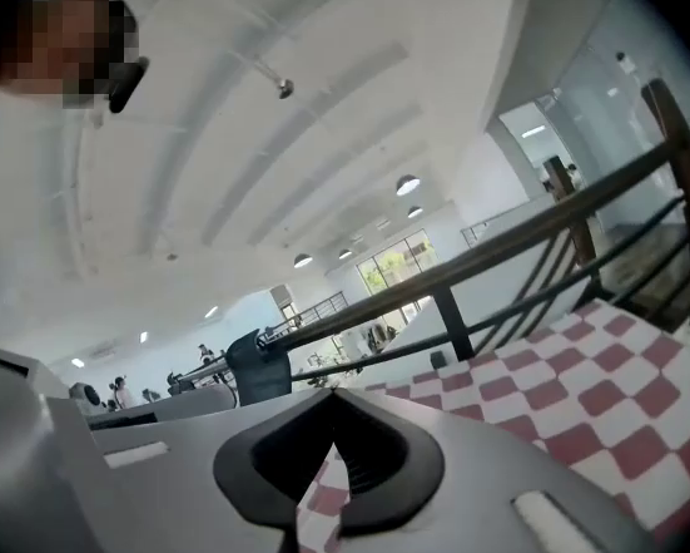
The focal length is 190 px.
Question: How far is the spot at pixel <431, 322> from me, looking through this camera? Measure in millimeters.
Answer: Close to 1812 millimeters.

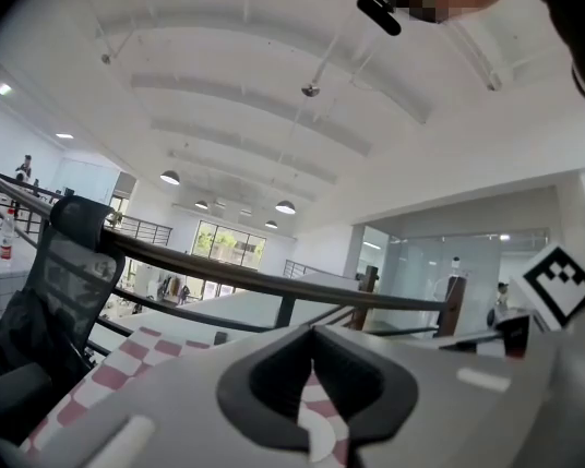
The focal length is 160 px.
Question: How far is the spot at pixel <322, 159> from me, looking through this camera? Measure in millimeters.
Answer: Close to 3766 millimeters.

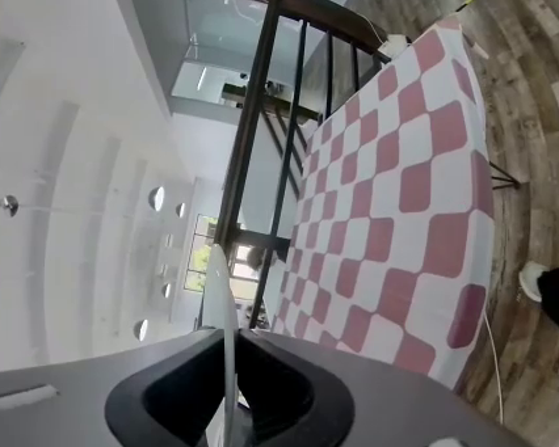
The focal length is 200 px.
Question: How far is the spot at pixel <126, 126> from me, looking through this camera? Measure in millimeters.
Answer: Close to 2670 millimeters.

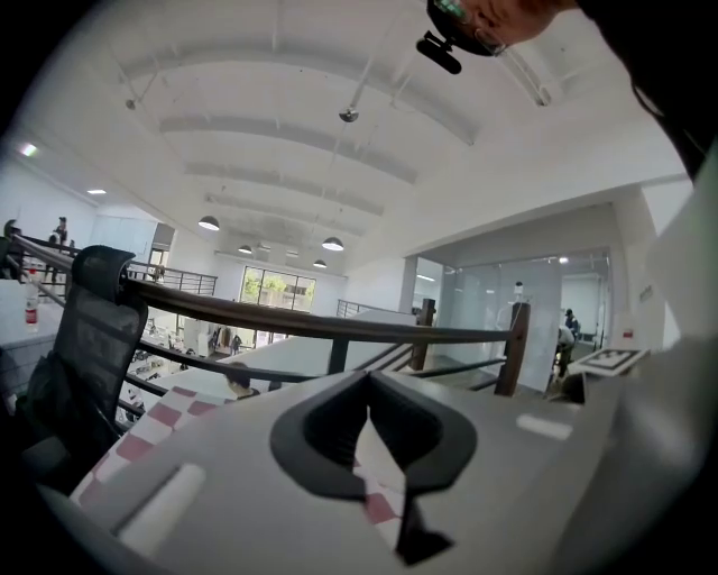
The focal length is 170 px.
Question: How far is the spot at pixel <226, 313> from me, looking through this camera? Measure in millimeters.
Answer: Close to 440 millimeters.

